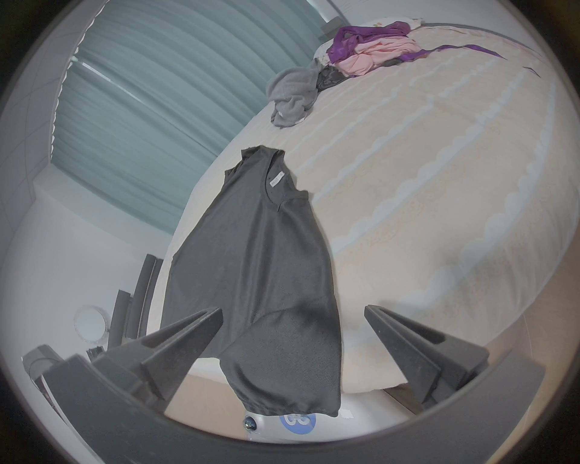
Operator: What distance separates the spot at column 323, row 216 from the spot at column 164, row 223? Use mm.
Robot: 2774 millimeters
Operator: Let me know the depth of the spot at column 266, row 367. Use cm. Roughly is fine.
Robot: 12 centimeters
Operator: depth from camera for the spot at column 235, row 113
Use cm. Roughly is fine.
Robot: 121 centimeters
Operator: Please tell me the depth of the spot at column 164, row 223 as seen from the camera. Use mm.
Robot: 2069 millimeters
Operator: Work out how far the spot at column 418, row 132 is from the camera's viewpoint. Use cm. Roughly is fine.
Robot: 13 centimeters
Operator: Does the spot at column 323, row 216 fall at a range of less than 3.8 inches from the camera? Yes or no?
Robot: No
